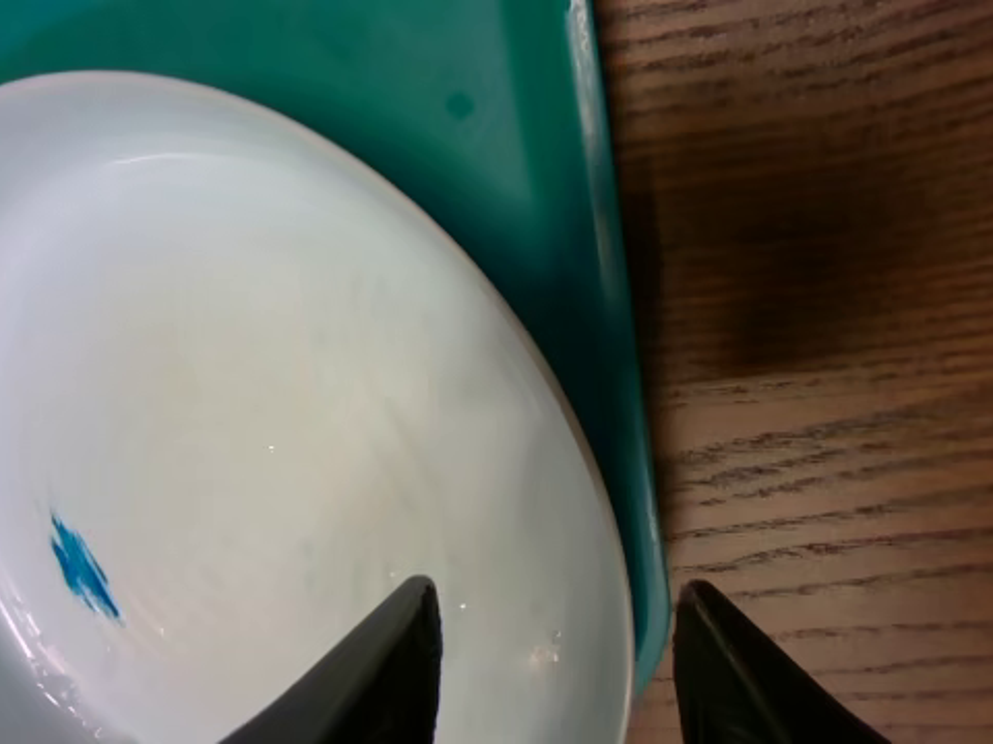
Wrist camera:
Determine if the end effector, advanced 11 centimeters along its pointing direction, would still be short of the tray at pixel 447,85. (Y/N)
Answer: N
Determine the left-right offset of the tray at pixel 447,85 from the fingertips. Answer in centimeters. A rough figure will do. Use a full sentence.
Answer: The side-to-side move that centers the gripper on the tray at pixel 447,85 is 2 centimeters to the left.
